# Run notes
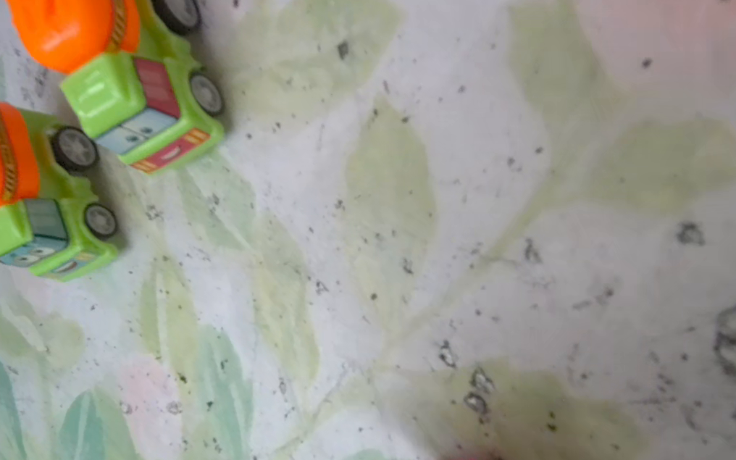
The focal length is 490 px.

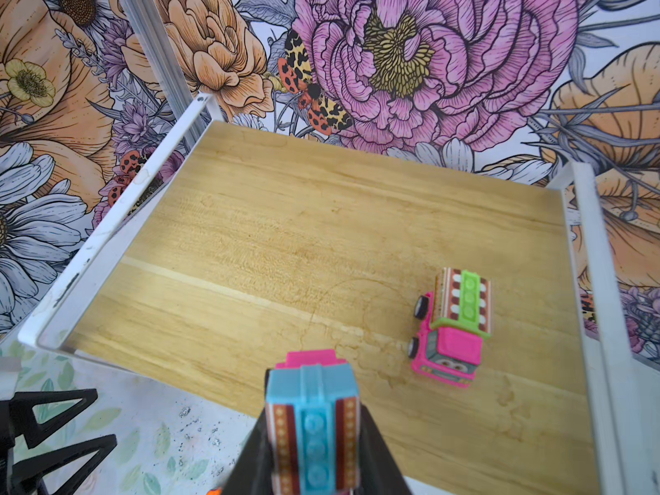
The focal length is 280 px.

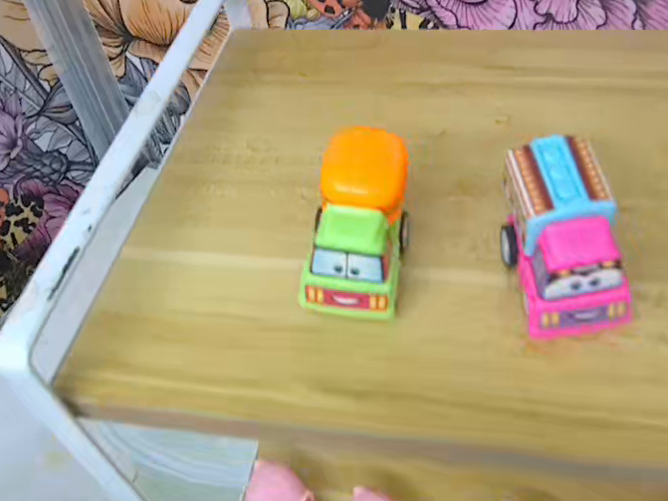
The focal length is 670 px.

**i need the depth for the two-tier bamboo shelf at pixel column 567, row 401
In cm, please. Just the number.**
18.1

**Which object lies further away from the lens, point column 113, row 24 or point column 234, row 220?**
point column 113, row 24

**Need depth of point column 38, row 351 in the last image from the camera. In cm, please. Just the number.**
20.4

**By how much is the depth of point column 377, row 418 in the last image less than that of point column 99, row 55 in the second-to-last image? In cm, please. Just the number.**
31.0

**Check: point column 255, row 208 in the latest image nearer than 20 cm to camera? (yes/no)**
no

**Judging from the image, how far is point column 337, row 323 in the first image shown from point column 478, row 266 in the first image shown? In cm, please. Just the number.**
4.2

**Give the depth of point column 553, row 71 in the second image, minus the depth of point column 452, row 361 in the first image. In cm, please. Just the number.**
19.7

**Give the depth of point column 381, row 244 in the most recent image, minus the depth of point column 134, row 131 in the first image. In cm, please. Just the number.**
6.0

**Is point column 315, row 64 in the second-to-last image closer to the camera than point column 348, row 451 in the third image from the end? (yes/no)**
no

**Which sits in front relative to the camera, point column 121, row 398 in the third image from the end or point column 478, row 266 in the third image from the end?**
point column 478, row 266 in the third image from the end

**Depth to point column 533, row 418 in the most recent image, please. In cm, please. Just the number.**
17.9

